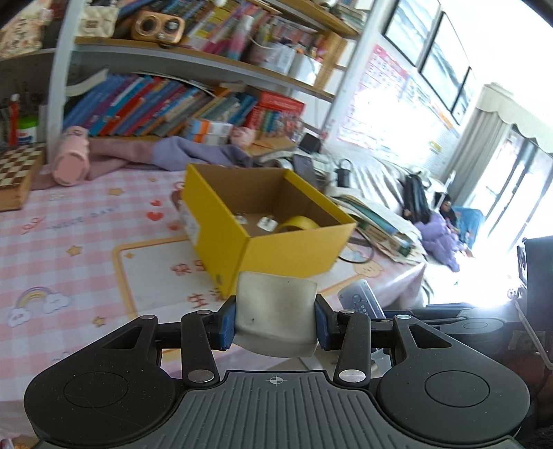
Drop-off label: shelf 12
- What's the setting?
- It's a cluttered indoor space with a patterned, light-coloured surface and full shelves.
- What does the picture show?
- A black gripper in front of an open yellow box on a patterned surface, with packed shelves and other clutter behind it.
- please estimate depth for the point at (276,311)
Answer in a sentence.
- Measured from the camera, the point at (276,311) is 0.125 metres away.
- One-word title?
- Clutter
- If you stretched a string from the point at (276,311) straight to the spot at (307,313), how long would it be? Answer in a sentence.
- The segment joining the point at (276,311) and the spot at (307,313) has a length of 0.016 metres.
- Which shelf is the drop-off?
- The drop-off is shelf 12.
